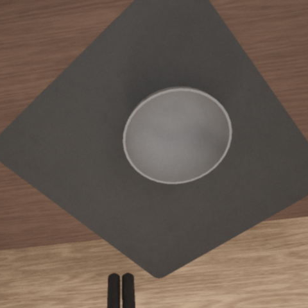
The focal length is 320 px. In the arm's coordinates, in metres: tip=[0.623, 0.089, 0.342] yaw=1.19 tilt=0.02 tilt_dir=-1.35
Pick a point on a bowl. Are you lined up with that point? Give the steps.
Bowl: pixel (177, 134)
Going straight down, the gripper lands at: (123, 58)
Error right in the picture: about 0.076 m
Error up in the picture: about -0.107 m
Picture right, in the arm's axes = (cos(yaw), sin(yaw)) = (cos(1.19), sin(1.19)) = (0.372, 0.928)
Picture up, in the arm's axes = (-sin(yaw), cos(yaw)) = (-0.928, 0.372)
Move = error right * picture right + error up * picture up = 0.076 * (0.372, 0.928) + (-0.107) * (-0.928, 0.372) = (0.128, 0.031) m
Goal = tip + move = (0.623, 0.089) + (0.128, 0.031) = (0.751, 0.120) m
Length of the move = sqrt(0.128^2 + 0.031^2) = 0.132 m
Lined up (within 0.02 m)? 0.132 >= 0.02, so no
